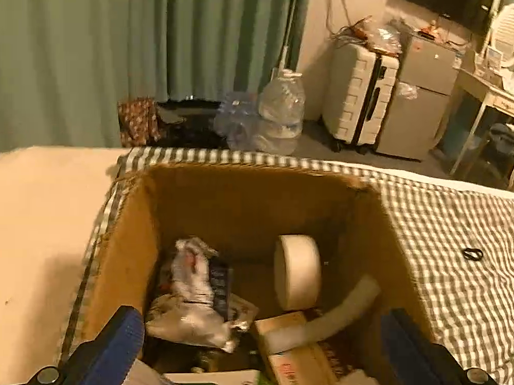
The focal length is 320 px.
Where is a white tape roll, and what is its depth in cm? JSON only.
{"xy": [297, 271], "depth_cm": 29.4}
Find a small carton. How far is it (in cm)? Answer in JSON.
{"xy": [300, 367], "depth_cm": 26.0}
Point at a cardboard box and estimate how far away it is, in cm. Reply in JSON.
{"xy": [382, 241], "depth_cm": 26.7}
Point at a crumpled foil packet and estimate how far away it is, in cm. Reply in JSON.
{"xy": [192, 303], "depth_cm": 25.9}
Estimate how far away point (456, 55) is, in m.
1.404
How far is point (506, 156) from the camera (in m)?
1.407
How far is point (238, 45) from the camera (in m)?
1.769
